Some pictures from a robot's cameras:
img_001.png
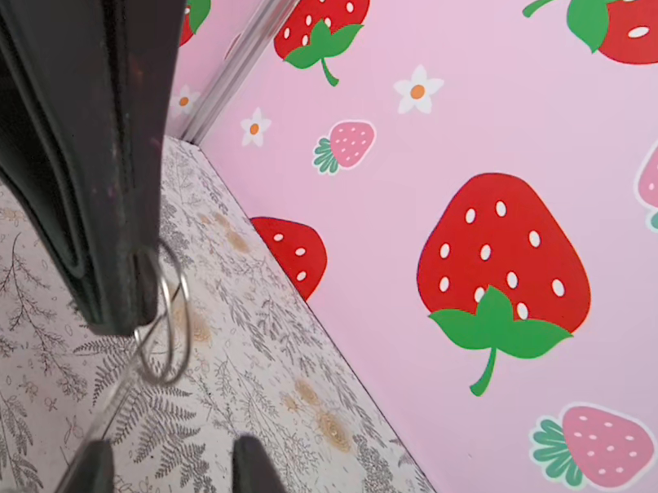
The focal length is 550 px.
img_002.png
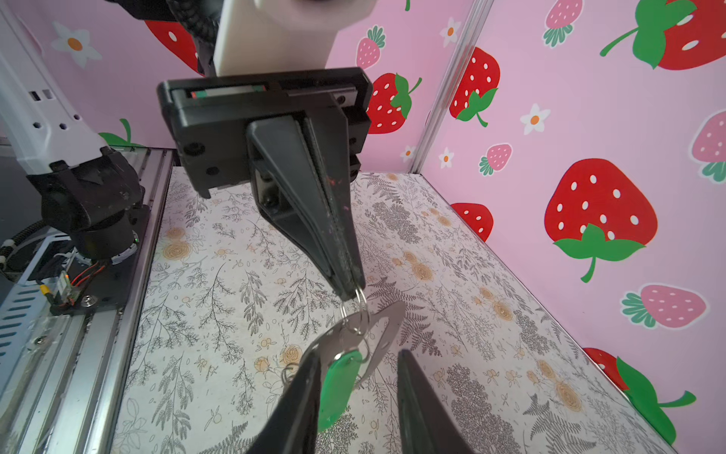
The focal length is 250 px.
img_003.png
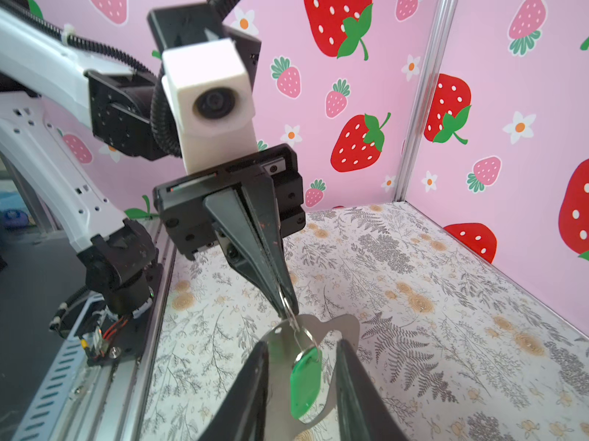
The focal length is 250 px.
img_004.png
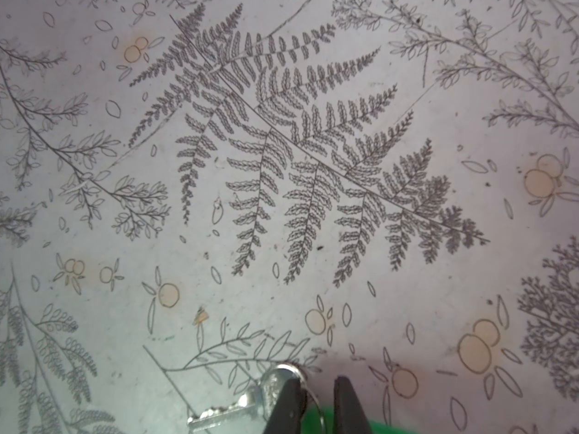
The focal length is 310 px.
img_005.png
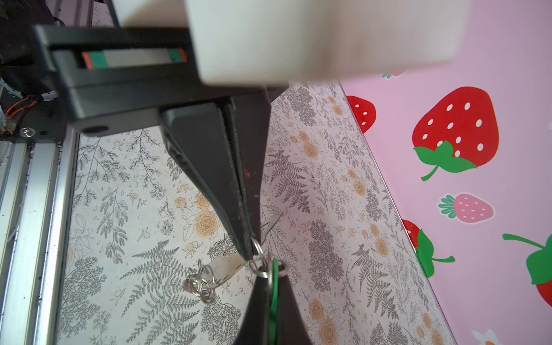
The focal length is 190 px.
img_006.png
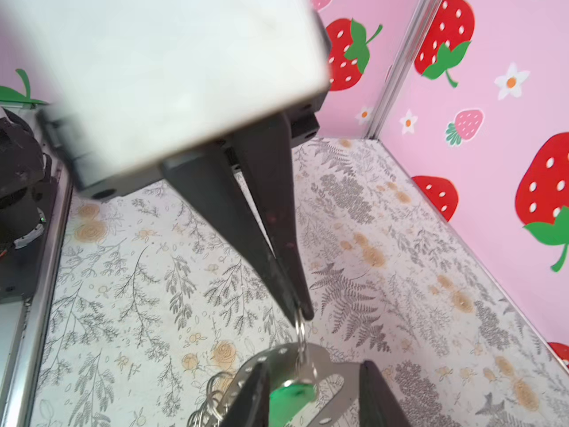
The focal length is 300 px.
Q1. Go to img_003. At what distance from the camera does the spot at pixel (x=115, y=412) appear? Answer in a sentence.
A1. The distance from the camera to the spot at pixel (x=115, y=412) is 12.9 inches.

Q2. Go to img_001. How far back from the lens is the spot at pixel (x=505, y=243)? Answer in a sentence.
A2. The depth of the spot at pixel (x=505, y=243) is 27.2 inches.

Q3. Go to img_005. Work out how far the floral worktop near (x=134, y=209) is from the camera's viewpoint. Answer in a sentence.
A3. Measured from the camera, the floral worktop near (x=134, y=209) is 12.2 inches away.

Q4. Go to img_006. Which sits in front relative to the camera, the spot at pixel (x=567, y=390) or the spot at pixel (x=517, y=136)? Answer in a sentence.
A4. Between the spot at pixel (x=567, y=390) and the spot at pixel (x=517, y=136), the one closer to the camera is the spot at pixel (x=567, y=390).

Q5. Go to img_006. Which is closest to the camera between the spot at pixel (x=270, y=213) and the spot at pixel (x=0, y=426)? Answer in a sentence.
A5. Comparing the spot at pixel (x=270, y=213) with the spot at pixel (x=0, y=426), the nearer to the camera is the spot at pixel (x=270, y=213).

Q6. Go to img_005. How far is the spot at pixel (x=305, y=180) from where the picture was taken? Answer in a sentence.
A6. The spot at pixel (x=305, y=180) appears at a camera distance of 18.7 inches.

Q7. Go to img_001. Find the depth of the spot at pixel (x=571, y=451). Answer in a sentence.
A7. The spot at pixel (x=571, y=451) has a depth from the camera of 25.2 inches.

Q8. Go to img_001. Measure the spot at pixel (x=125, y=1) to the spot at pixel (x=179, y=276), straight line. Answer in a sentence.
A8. In the real scene, the spot at pixel (x=125, y=1) and the spot at pixel (x=179, y=276) are separated by 19.9 inches, point to point.

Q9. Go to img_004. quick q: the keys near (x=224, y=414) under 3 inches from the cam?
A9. no

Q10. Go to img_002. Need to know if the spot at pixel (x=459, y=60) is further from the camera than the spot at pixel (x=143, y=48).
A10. yes

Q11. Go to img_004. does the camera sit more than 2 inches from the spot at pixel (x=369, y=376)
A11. yes

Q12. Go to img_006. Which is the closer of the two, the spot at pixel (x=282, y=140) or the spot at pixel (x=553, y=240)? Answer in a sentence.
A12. Between the spot at pixel (x=282, y=140) and the spot at pixel (x=553, y=240), the lens is nearest to the spot at pixel (x=282, y=140).

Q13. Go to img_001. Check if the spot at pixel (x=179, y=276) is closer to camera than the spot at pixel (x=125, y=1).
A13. no

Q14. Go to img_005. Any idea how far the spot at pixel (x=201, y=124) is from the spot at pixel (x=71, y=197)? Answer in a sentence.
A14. The actual distance between the spot at pixel (x=201, y=124) and the spot at pixel (x=71, y=197) is close to 13.5 inches.

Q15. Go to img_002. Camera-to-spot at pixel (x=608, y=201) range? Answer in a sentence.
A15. The camera sees the spot at pixel (x=608, y=201) at a depth of 18.8 inches.

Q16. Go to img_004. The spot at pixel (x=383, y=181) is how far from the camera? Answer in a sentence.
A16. The depth at the spot at pixel (x=383, y=181) is 4.5 inches.

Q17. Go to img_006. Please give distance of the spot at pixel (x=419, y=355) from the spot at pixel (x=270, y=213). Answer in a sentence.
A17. The Euclidean distance from the spot at pixel (x=419, y=355) to the spot at pixel (x=270, y=213) measures 16.7 inches.

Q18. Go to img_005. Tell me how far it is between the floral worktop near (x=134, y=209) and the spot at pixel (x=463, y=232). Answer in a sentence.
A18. Between the floral worktop near (x=134, y=209) and the spot at pixel (x=463, y=232), the distance is 27.8 inches.

